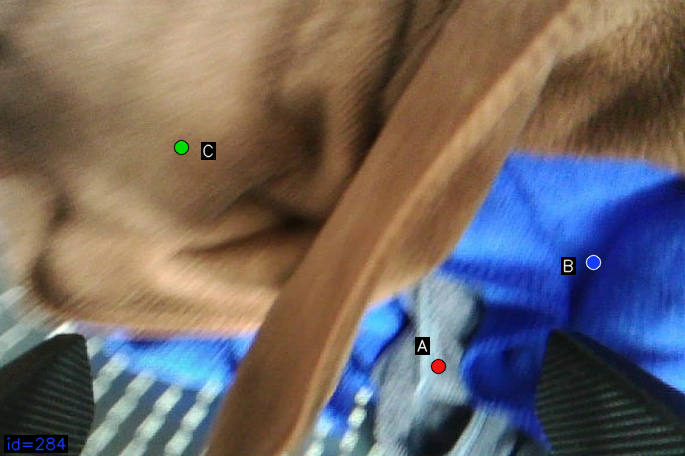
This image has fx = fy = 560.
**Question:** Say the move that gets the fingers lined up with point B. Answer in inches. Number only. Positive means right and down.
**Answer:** [2.7, -0.6]

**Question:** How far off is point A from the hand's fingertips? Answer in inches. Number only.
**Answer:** 2.5

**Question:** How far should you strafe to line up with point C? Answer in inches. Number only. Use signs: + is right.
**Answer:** -1.4

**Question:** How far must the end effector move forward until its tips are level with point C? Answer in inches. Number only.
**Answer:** 1.8

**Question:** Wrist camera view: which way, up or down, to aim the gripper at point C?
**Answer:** up

